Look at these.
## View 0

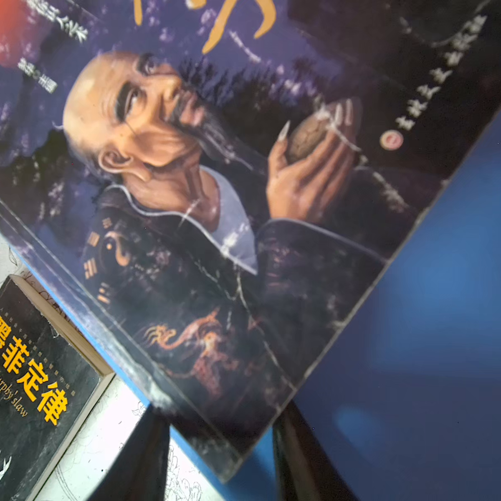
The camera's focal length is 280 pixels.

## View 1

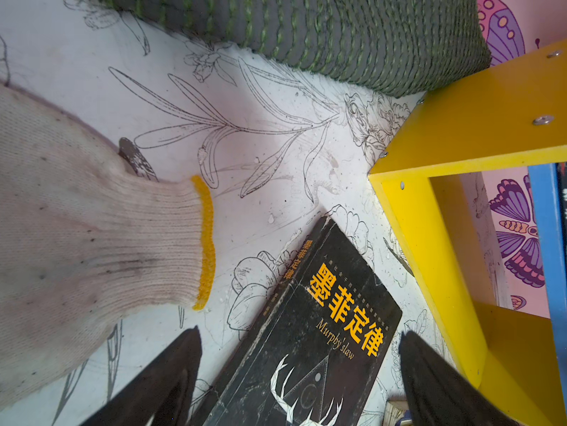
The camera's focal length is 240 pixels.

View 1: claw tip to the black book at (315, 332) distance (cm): 11
